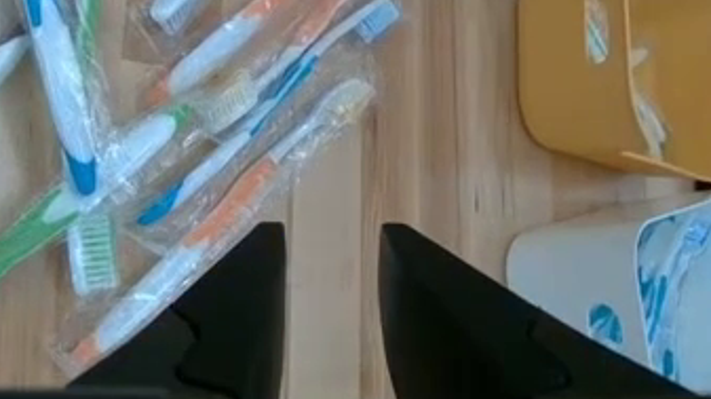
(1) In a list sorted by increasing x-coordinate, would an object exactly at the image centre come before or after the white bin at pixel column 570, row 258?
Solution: before
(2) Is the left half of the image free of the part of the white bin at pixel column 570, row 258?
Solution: yes
